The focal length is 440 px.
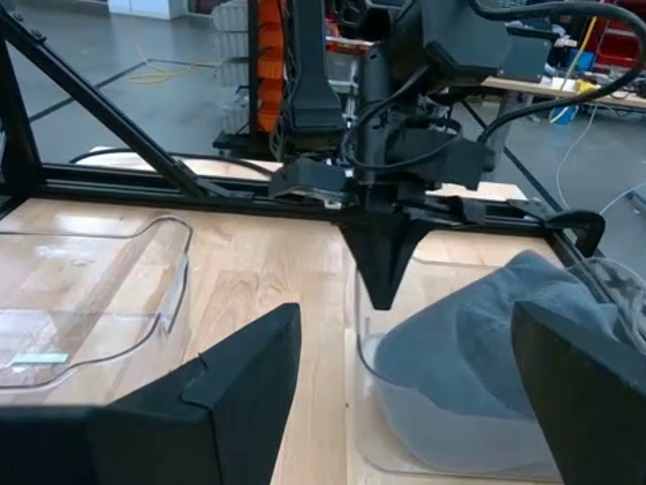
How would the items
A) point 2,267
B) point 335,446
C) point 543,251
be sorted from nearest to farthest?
point 335,446 < point 2,267 < point 543,251

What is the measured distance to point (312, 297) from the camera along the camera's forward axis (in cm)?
47.7

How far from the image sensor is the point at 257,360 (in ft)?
0.250

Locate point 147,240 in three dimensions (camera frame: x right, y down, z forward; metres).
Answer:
(-0.211, -0.002, 0.545)

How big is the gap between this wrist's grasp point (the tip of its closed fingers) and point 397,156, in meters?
0.214

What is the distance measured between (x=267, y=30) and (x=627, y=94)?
1.869m

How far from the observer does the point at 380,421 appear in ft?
1.153

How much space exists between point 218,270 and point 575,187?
3.030 m

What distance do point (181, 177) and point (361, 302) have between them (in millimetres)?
299

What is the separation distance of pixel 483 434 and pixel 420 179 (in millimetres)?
199

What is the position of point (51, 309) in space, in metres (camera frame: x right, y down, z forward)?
(-0.260, 0.064, 0.439)

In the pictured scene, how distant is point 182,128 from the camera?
3.041 metres

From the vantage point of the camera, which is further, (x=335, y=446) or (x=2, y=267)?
(x=2, y=267)

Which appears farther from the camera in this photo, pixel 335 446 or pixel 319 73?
pixel 319 73

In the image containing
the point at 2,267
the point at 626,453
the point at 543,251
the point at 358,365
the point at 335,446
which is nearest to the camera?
the point at 626,453

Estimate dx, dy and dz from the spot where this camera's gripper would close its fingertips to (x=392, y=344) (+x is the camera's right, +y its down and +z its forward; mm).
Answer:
(37, 65, 246)

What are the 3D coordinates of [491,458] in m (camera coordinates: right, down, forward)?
(0.130, 0.166, 0.319)

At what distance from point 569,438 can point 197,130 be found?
10.479ft

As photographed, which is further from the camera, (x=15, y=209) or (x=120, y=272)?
(x=15, y=209)

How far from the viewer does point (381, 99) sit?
315 millimetres

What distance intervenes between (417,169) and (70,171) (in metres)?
0.539

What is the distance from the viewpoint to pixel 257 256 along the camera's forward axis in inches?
20.97

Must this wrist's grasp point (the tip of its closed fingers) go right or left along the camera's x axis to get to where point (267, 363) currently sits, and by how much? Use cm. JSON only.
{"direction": "left", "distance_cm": 3.0}

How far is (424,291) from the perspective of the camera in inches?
19.50

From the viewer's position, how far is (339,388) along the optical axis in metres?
0.376

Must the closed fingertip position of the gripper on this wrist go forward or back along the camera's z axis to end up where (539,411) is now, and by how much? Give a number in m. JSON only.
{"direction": "back", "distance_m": 0.020}

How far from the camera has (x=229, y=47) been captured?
8.292ft
